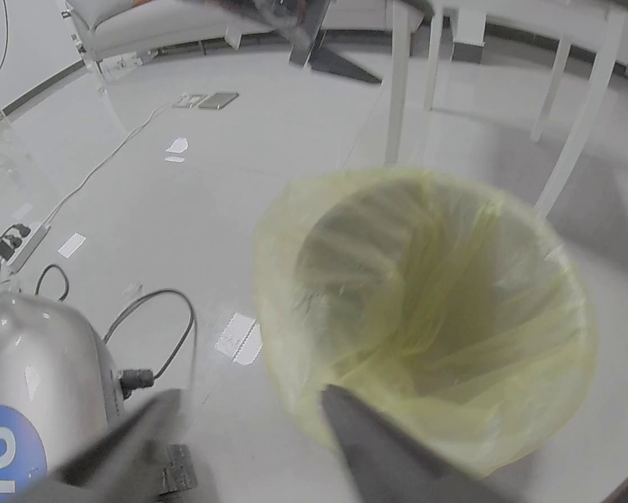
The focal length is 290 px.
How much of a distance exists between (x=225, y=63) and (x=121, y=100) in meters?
0.609

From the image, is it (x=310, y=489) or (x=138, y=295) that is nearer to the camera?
(x=310, y=489)

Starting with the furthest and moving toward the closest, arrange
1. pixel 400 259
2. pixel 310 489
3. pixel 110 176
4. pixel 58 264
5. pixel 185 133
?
pixel 185 133 > pixel 110 176 > pixel 58 264 > pixel 310 489 > pixel 400 259

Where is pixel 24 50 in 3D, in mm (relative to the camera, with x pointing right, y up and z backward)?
(-3015, 2250, -1704)

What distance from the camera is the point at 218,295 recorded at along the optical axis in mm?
475

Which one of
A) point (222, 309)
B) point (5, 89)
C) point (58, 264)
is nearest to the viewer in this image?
point (222, 309)

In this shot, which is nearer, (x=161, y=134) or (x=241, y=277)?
(x=241, y=277)

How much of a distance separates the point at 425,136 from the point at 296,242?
0.680m

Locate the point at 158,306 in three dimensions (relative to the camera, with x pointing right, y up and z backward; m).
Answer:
(-0.270, -0.101, -0.458)

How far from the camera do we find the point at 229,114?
0.912 metres

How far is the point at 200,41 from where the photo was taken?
1448 mm

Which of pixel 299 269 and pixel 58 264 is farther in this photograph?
pixel 58 264

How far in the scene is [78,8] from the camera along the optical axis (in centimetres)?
126.8

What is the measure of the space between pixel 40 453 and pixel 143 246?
19.92 inches

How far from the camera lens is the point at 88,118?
1123 millimetres

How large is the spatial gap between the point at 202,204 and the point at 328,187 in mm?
441

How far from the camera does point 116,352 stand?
40.0 centimetres

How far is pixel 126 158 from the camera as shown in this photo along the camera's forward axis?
0.794 metres

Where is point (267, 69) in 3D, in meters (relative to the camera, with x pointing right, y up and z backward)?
(-0.182, 0.842, -1.195)

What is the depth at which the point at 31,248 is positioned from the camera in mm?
541

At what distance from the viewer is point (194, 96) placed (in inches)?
42.13

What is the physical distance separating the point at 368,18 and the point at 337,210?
1.334m

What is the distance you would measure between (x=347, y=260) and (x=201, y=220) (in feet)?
1.481
